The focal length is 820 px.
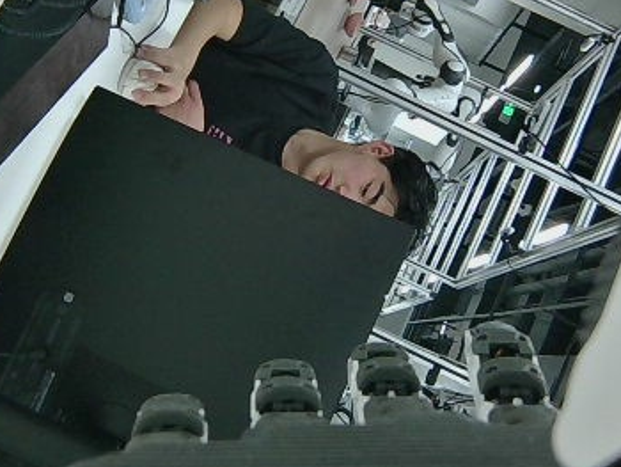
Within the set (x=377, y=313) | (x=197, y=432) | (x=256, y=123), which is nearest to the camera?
(x=197, y=432)

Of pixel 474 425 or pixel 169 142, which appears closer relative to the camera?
pixel 474 425

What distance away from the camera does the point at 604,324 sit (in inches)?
3.65

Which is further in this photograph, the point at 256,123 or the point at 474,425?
the point at 256,123

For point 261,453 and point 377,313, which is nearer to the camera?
point 261,453

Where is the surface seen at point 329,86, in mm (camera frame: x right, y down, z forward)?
(34, -265, 1468)

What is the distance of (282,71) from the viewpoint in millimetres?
1418

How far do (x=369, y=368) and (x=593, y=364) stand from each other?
0.11 meters

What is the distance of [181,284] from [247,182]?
102 mm

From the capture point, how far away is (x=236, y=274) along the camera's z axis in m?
0.69

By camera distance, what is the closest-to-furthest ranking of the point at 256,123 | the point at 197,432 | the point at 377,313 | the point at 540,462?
the point at 540,462
the point at 197,432
the point at 377,313
the point at 256,123

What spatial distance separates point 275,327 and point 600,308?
59.3cm

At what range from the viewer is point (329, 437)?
11.4cm

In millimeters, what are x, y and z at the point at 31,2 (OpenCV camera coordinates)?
(-220, -182, 642)

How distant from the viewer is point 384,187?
4.363ft

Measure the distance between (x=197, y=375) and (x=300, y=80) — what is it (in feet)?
2.77

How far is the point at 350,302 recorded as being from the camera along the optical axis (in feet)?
2.22

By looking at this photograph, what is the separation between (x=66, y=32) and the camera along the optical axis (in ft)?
2.27

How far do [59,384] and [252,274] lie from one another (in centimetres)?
18.5

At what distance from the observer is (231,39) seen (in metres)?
1.36

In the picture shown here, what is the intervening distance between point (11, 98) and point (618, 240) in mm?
623

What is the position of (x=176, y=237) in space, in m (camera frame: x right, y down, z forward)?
(-0.113, 0.003, 0.697)

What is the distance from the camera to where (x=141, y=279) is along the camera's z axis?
0.69 metres
